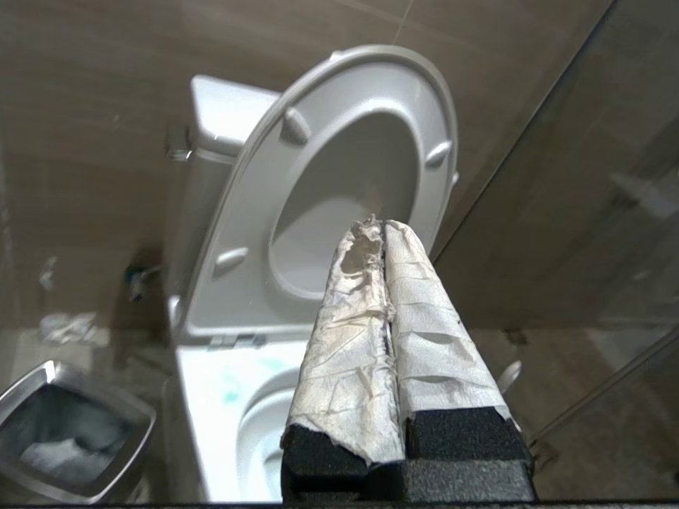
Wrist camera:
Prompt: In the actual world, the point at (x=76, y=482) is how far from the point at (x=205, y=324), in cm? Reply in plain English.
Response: Straight-line distance, the point at (x=76, y=482) to the point at (x=205, y=324): 28.6 cm.

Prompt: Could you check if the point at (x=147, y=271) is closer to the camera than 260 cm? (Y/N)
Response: Y

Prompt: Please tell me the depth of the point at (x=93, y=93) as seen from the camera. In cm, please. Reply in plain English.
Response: The distance between the lens and the point at (x=93, y=93) is 76.3 cm.

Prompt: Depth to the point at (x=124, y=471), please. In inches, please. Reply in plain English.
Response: Relative to the camera, the point at (x=124, y=471) sits at a depth of 26.6 in.

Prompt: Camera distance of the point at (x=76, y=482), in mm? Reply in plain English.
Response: From the viewpoint of this photo, the point at (x=76, y=482) is 646 mm away.

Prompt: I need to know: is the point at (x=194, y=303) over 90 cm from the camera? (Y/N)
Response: N

